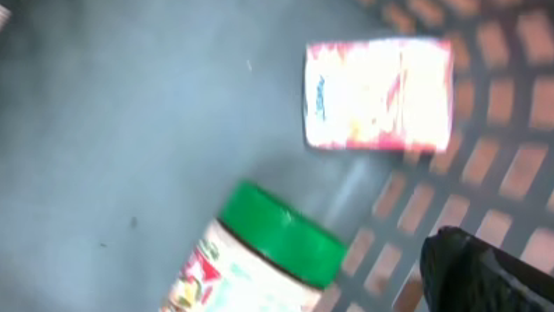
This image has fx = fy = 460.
<question>Would the small red-and-white packet go between two walls 33 millimeters apart? Answer yes or no.</question>
<answer>no</answer>
